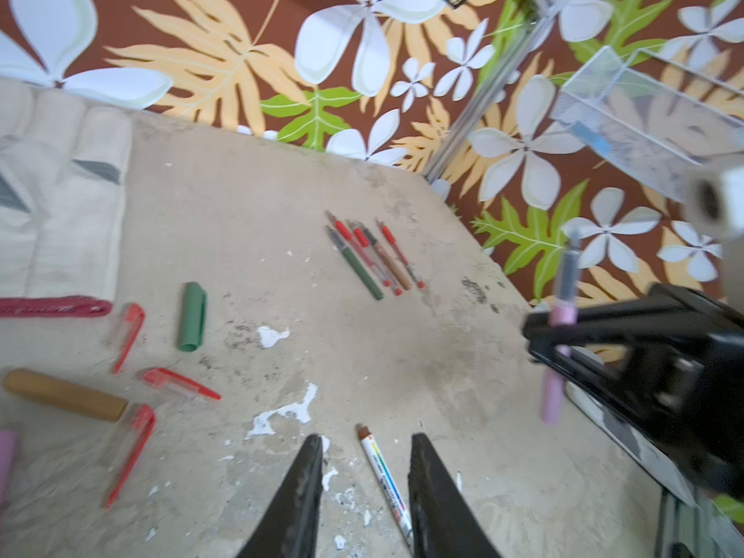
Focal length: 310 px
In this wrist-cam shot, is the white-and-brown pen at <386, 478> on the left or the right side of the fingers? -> right
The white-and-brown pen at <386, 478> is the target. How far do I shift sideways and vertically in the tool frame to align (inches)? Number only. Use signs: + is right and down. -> [0.6, 6.3]
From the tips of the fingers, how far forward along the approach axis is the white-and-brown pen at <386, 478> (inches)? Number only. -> 3.7
